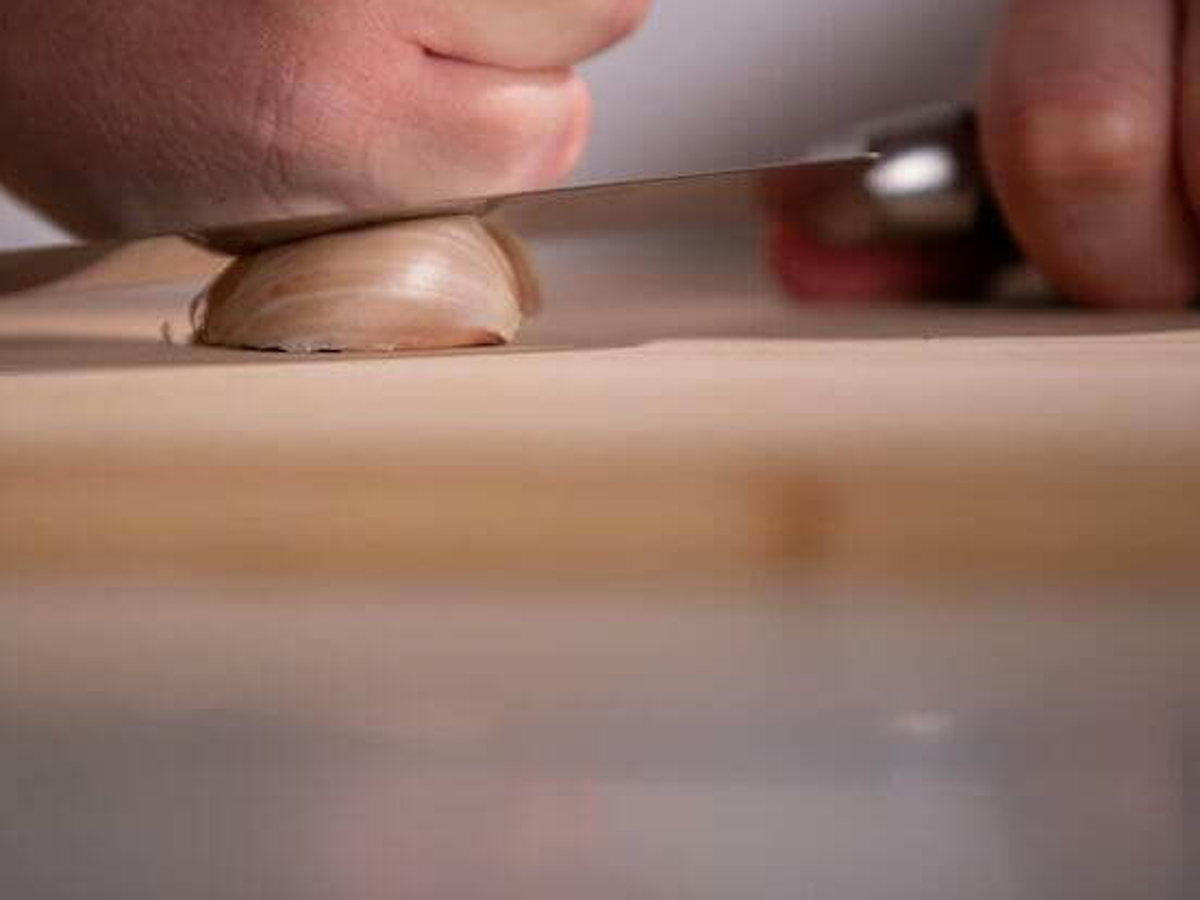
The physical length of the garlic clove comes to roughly 1.2 inches.
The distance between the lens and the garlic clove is 9.5 inches.
